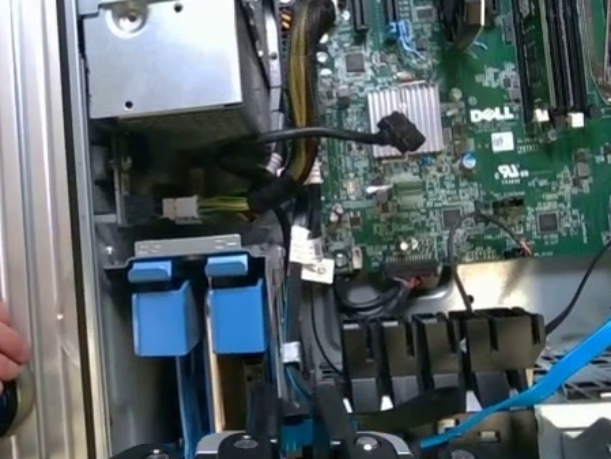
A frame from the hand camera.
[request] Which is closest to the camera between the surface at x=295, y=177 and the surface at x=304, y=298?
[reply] The surface at x=295, y=177
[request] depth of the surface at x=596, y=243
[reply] 0.357 metres
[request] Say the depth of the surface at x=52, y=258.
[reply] 0.386 metres
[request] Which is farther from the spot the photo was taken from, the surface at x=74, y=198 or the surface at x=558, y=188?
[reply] The surface at x=558, y=188
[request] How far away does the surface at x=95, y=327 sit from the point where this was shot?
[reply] 0.208 metres
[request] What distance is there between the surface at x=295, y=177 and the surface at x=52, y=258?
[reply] 0.215 metres
